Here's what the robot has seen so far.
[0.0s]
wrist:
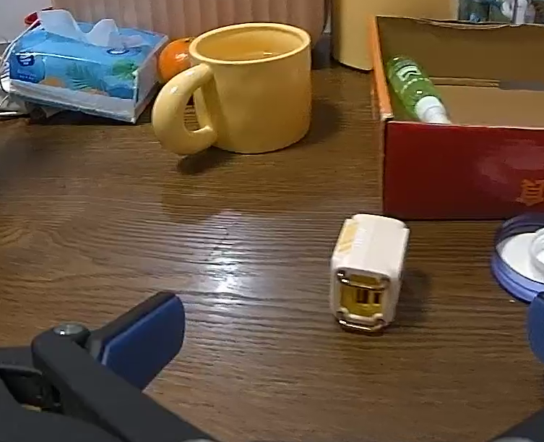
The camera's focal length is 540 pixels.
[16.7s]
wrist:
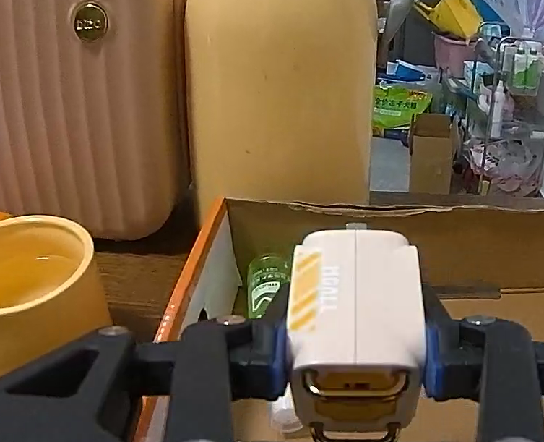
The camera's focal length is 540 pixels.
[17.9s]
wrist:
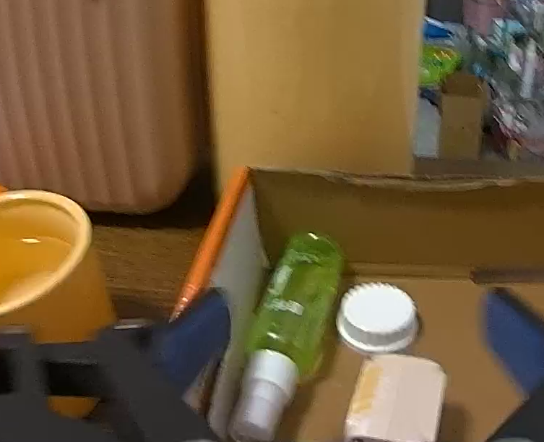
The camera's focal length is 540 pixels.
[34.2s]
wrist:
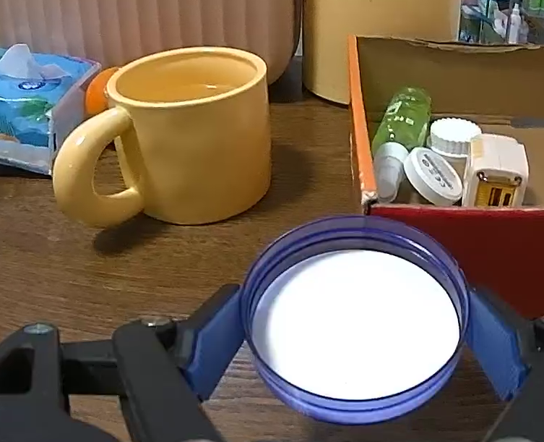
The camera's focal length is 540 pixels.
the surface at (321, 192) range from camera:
0.336 metres
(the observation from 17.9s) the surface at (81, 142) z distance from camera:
0.331 metres
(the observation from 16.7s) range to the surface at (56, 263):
0.314 metres
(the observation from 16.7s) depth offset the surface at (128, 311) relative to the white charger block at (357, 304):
0.233 metres
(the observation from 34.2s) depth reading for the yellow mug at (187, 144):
0.283 metres
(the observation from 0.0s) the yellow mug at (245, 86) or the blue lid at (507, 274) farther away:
the yellow mug
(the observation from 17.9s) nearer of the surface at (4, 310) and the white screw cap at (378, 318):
the surface at (4, 310)
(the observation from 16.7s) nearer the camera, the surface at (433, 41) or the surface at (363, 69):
the surface at (363, 69)
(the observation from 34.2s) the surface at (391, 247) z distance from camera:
0.157 metres
